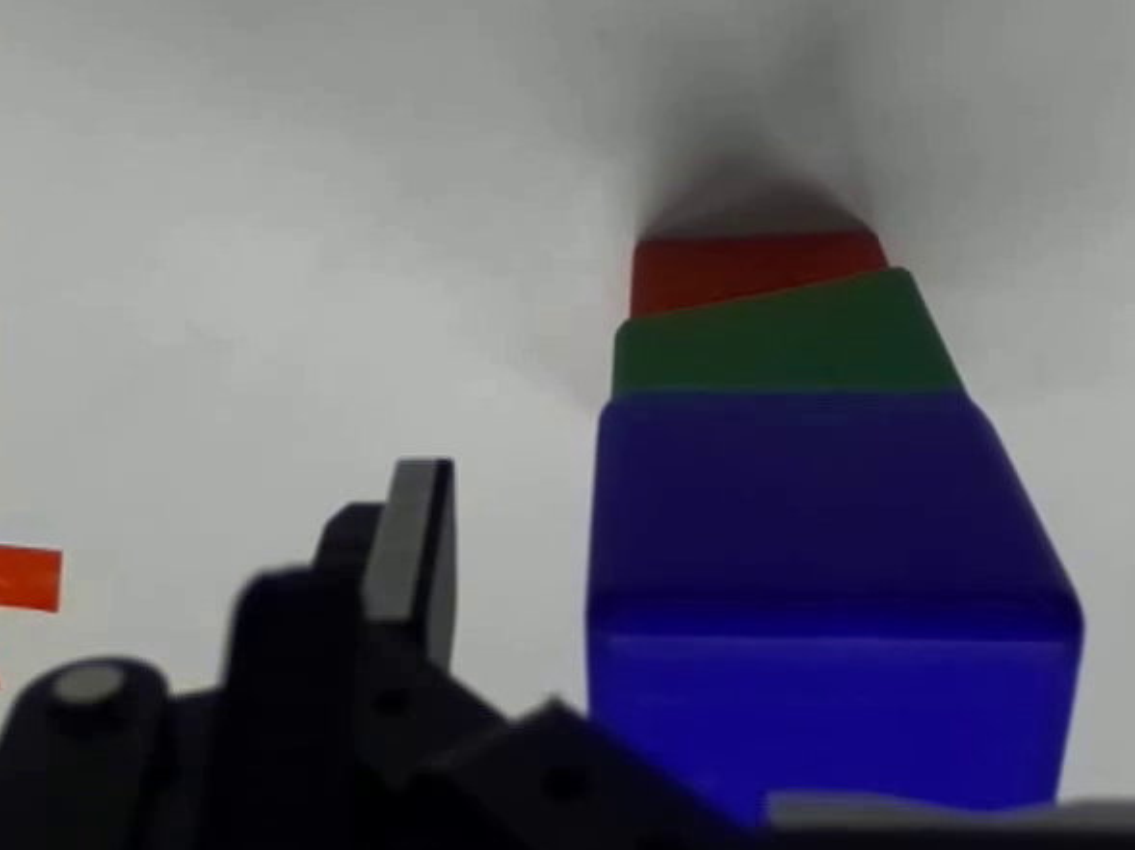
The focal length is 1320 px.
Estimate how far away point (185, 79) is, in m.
0.27
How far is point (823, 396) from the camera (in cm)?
17.0
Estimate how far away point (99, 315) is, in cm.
29.0
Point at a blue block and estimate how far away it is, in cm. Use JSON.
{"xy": [831, 596], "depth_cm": 13.3}
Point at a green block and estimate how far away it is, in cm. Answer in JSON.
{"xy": [841, 336], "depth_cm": 20.3}
